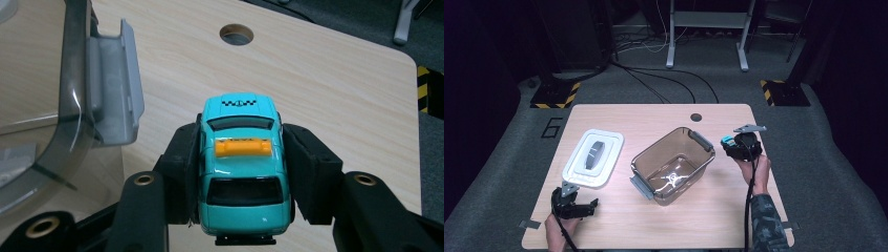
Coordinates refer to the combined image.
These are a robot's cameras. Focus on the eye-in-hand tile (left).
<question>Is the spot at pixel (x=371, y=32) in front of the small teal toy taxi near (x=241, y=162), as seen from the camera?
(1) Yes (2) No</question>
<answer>2</answer>
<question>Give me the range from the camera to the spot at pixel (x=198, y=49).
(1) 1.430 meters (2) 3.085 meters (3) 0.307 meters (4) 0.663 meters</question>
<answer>3</answer>
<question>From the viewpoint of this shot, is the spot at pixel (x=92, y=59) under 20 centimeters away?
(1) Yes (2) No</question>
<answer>1</answer>
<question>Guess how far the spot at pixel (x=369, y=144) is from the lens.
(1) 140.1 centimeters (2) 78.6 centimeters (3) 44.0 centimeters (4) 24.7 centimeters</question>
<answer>4</answer>
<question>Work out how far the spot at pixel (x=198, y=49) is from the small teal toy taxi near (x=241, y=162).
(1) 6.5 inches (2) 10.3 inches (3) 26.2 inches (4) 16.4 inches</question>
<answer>2</answer>
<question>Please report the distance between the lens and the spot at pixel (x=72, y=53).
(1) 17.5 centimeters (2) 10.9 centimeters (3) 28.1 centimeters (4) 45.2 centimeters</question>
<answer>2</answer>
